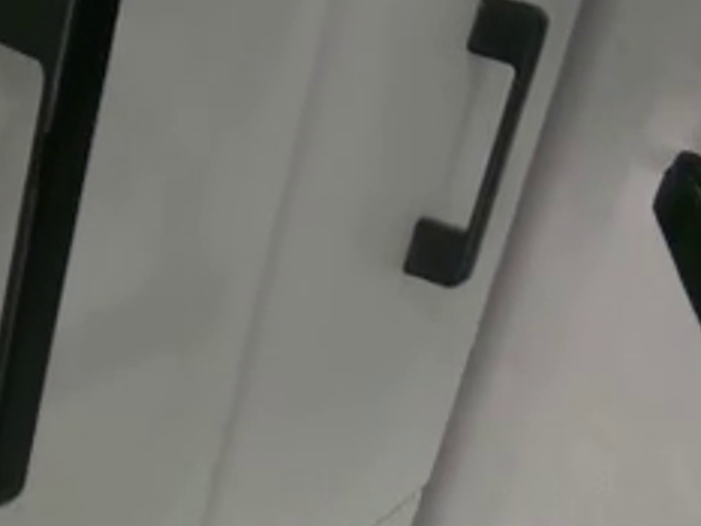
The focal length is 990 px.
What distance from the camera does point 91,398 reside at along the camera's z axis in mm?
222

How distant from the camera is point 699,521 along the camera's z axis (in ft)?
1.77

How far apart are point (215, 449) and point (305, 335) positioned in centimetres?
4.6

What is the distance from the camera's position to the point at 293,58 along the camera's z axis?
247mm

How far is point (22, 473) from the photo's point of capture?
0.19 meters

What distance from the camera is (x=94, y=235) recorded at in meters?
0.20

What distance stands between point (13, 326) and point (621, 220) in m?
0.40

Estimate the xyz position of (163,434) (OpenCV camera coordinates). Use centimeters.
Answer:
(-4.9, 4.5, 25.4)

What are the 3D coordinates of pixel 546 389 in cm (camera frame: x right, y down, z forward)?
(10.2, 6.9, 55.7)

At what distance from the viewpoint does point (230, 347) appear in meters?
0.27

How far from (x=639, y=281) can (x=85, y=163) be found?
1.330 feet

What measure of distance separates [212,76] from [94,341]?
2.55 inches

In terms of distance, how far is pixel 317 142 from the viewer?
0.27 meters

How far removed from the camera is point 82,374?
0.22m
